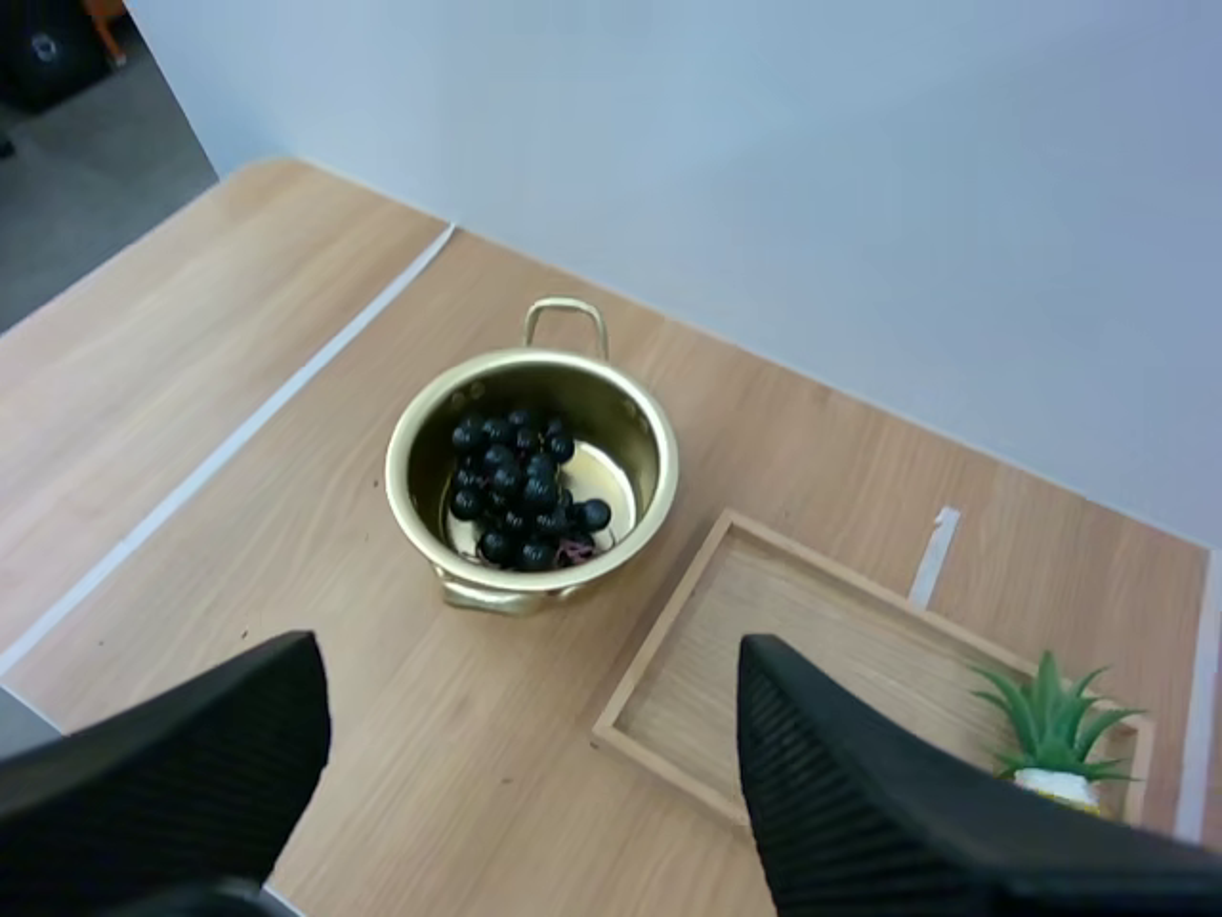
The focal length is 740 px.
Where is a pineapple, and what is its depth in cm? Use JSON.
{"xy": [1054, 730], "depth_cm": 35.0}
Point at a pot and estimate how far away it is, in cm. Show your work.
Location: (625, 463)
Endpoints: (412, 542), (646, 391)
Apparent span = sqrt((646 - 412)^2 + (542 - 391)^2) = 278 px
Physical span: about 15.0 cm
Depth = focal length * physical span / apparent span = 740 * 15.0 / 278 = 39.9 cm
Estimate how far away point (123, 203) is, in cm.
159.6
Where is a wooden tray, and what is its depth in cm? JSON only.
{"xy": [902, 658], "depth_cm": 40.9}
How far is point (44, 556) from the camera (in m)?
0.435
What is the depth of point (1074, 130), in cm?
33.6
